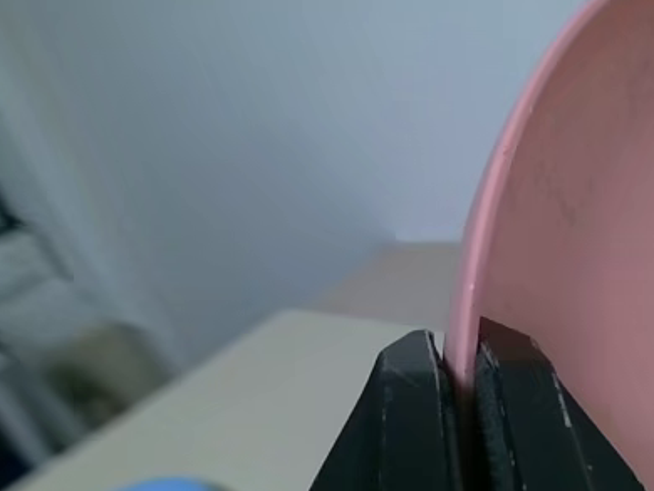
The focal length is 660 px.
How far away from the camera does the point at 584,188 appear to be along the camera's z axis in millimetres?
116

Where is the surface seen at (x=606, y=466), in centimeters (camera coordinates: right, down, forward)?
(2.8, 2.2, 6.2)

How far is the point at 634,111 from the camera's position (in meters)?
0.122

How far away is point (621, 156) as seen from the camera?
0.121m

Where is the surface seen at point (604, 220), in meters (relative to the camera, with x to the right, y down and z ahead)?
(0.051, -0.005, 0.118)

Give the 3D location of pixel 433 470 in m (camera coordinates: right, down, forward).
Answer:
(0.010, 0.022, 0.062)

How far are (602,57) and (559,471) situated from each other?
80mm

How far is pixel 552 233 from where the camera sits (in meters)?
0.110

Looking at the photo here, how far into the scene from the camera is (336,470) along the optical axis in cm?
6.6

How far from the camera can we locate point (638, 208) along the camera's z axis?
123mm

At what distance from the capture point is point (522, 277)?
0.346ft

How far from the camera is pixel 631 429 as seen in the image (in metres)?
0.111

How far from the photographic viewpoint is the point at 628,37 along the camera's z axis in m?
0.116
